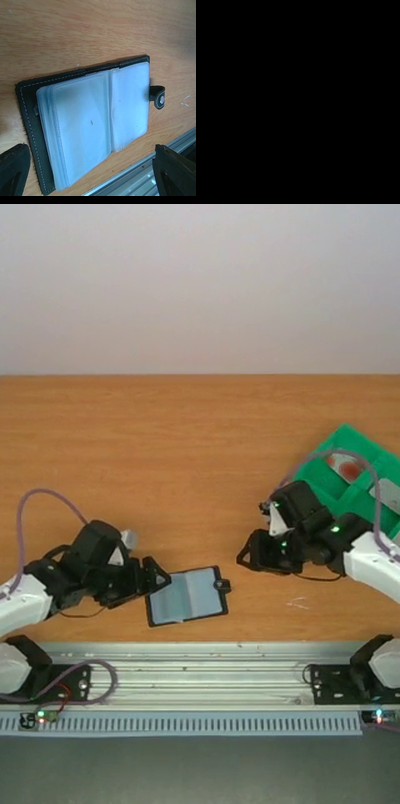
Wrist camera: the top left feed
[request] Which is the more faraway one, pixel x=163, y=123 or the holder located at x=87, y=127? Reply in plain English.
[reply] Between pixel x=163, y=123 and the holder located at x=87, y=127, the more distant from the lens is pixel x=163, y=123.
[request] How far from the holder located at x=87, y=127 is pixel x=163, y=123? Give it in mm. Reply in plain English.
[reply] The segment joining pixel x=163, y=123 and the holder located at x=87, y=127 has a length of 179 millimetres.
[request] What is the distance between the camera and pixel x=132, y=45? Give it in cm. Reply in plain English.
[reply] Seen from the camera, pixel x=132, y=45 lies at a depth of 17.6 centimetres.
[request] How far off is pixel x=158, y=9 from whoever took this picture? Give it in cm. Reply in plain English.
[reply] The camera is separated from pixel x=158, y=9 by 19.3 centimetres.
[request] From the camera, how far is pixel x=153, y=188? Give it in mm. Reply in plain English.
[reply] From the lens, pixel x=153, y=188 is about 306 millimetres away.
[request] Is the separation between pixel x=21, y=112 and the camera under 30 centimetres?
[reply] yes
